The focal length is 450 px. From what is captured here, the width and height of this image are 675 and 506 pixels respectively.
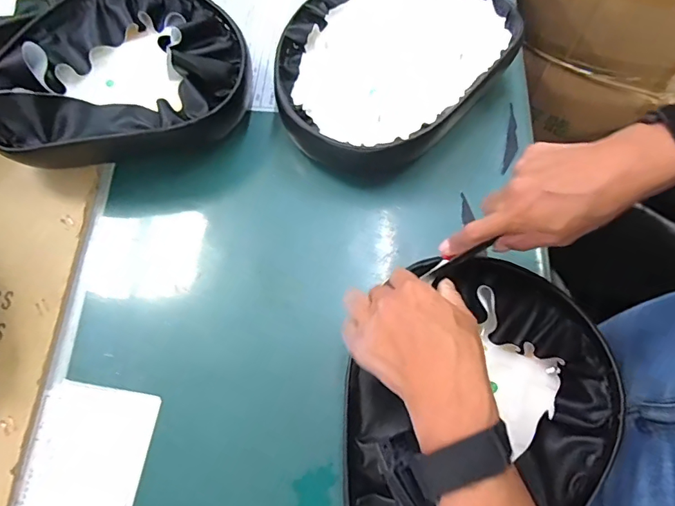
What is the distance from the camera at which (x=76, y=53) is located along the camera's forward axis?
20.20 inches

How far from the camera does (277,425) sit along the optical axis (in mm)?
433

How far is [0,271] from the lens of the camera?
1.600ft

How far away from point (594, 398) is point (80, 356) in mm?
484

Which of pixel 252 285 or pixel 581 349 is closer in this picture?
pixel 581 349

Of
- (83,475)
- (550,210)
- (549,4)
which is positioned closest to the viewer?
(550,210)

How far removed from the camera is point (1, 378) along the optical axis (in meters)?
0.447

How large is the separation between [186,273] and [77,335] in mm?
122

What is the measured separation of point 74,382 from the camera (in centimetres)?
45.3

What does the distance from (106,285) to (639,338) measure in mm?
569

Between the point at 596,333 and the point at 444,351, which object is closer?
the point at 444,351

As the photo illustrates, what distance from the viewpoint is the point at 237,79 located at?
0.508m

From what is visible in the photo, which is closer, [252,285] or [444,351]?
[444,351]

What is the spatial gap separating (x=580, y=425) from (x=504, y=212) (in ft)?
0.604

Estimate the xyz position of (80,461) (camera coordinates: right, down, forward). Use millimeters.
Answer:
(-245, 200, 428)

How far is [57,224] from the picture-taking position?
1.660 ft

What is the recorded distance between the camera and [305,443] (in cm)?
42.6

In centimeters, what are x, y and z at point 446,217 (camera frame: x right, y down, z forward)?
(12.3, -4.0, 50.3)

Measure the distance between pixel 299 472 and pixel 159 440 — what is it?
0.463ft

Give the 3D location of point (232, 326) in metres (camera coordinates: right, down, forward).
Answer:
(-0.110, 0.078, 0.469)

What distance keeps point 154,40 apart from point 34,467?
1.525 ft

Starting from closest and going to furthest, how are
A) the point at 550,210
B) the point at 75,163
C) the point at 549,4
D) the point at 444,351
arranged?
the point at 444,351 < the point at 550,210 < the point at 75,163 < the point at 549,4

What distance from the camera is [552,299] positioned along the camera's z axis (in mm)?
398
